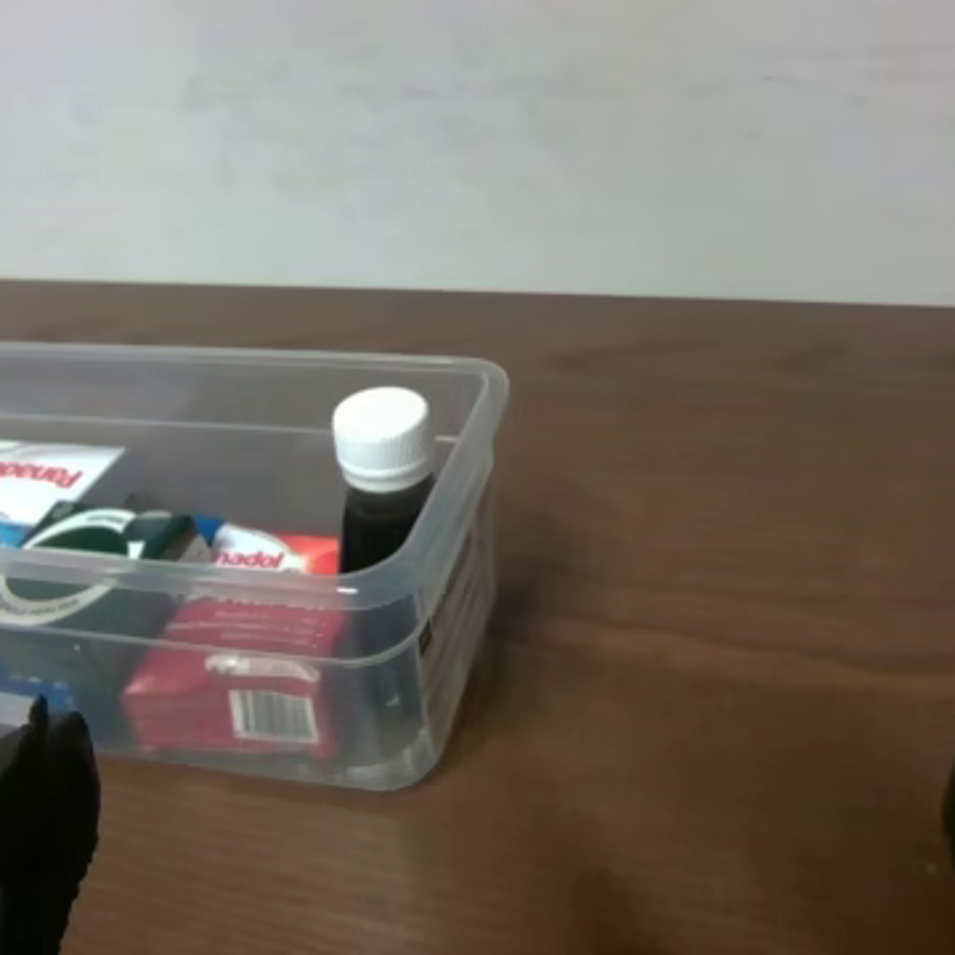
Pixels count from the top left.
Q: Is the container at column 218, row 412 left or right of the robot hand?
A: left
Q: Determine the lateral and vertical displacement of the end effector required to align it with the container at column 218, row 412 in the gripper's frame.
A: left by 4.9 in, down by 2.0 in
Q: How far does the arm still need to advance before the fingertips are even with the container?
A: approximately 10.1 in
